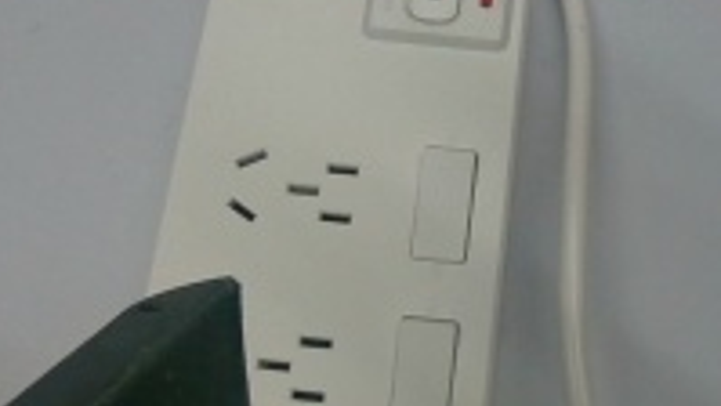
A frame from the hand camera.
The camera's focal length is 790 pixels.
Compute the depth of the spot at (606,114) in camera coordinates. (Unit: centimeters) A rough figure will do. -> Close to 22 centimeters.
Checking: how far is the spot at (606,114) from the spot at (48,364) (centimeters)? A rough figure will do. -> ~17 centimeters
What's the distance from my viewpoint to the spot at (48,364) (centimeters)? A rough figure will do. -> 22 centimeters.
Let me know the depth of the spot at (527,378). (Unit: centimeters) A rough figure will do. -> 20 centimeters.
